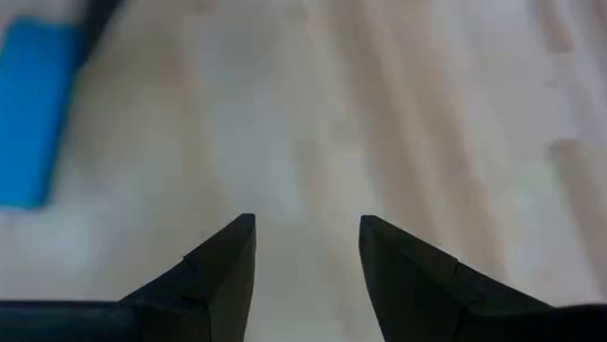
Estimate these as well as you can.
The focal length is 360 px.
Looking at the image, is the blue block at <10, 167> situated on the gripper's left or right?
left
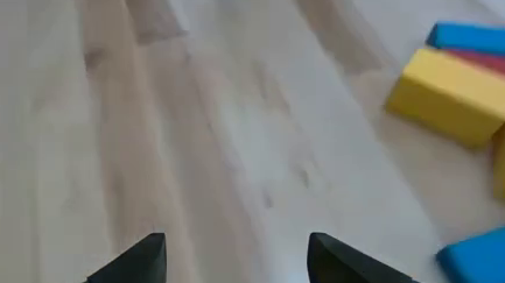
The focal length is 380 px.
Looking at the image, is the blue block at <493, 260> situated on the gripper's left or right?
right
